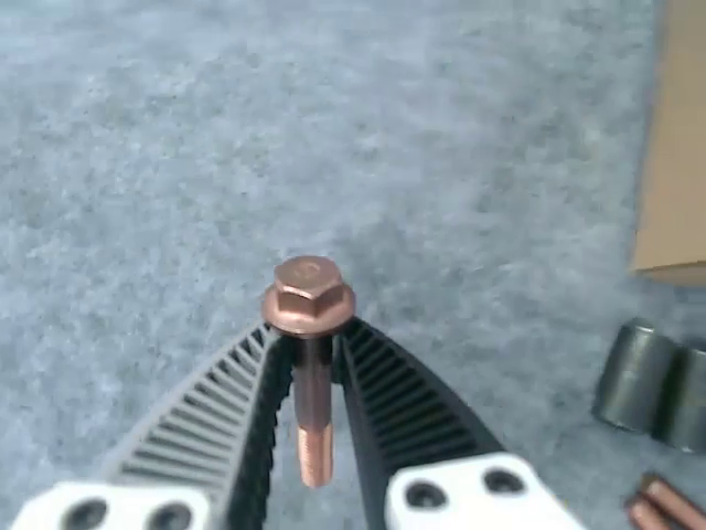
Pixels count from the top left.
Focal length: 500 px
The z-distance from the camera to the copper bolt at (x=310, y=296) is 10.9 cm.
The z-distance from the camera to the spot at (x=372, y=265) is 18.5 cm.
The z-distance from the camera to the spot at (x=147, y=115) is 18.7 cm.
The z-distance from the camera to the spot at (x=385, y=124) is 19.3 cm.
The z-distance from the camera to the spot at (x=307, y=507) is 17.0 cm.
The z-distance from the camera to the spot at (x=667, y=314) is 18.6 cm.
